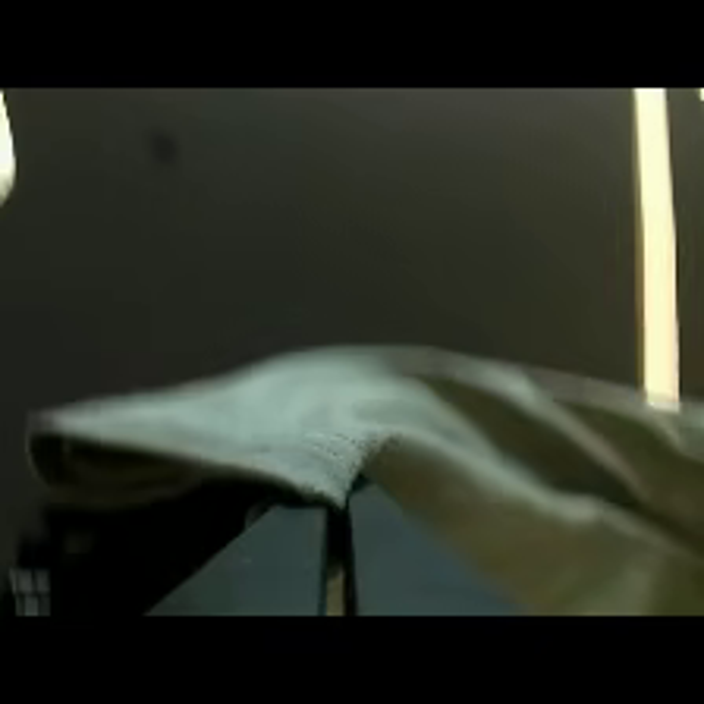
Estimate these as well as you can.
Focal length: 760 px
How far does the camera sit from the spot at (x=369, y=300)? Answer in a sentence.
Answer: The spot at (x=369, y=300) appears at a camera distance of 520 millimeters.
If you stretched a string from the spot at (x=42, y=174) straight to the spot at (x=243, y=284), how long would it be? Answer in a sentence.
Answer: In the real scene, the spot at (x=42, y=174) and the spot at (x=243, y=284) are separated by 143 millimeters, point to point.
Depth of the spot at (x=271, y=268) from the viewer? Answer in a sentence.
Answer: From the lens, the spot at (x=271, y=268) is about 506 millimeters away.
